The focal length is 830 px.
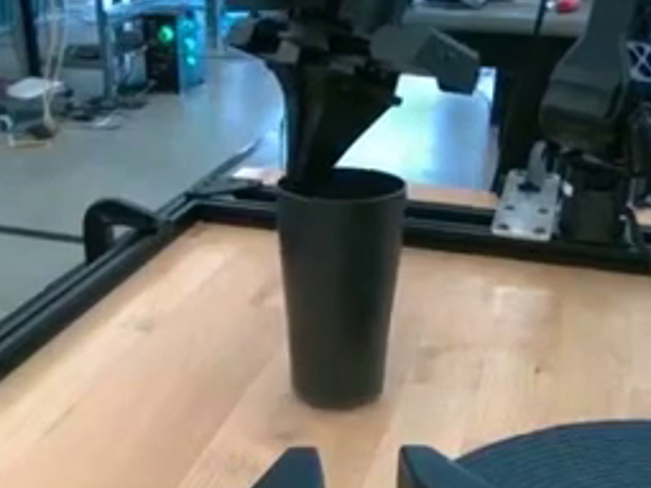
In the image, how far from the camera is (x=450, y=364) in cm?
56.6

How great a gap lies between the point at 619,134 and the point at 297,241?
1.112 feet

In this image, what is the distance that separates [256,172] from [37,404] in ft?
1.609

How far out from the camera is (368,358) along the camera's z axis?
0.512 meters

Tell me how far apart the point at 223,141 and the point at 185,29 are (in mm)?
1325

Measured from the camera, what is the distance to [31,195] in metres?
3.605

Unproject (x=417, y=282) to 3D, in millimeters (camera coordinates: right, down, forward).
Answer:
(75, 33, 692)

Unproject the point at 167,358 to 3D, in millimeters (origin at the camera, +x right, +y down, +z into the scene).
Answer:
(-110, 80, 565)

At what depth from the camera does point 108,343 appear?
0.582 meters

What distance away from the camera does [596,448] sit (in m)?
0.474

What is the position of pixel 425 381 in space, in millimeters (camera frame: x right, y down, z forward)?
(65, 91, 544)

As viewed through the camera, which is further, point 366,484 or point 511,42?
point 511,42

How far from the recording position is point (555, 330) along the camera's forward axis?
2.012 feet

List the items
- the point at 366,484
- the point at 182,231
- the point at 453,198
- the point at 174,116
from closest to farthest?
1. the point at 366,484
2. the point at 182,231
3. the point at 453,198
4. the point at 174,116

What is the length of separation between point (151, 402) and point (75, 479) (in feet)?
0.276

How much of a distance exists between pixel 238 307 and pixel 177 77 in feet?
16.055

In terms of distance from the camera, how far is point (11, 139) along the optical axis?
4.413 metres

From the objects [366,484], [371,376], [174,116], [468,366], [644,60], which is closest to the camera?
[366,484]

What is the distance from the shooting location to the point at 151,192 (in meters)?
3.632

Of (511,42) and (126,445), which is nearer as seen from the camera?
(126,445)

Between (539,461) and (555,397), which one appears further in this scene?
(555,397)

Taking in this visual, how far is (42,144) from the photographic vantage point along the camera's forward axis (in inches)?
170.10

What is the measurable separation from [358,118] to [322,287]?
0.333ft
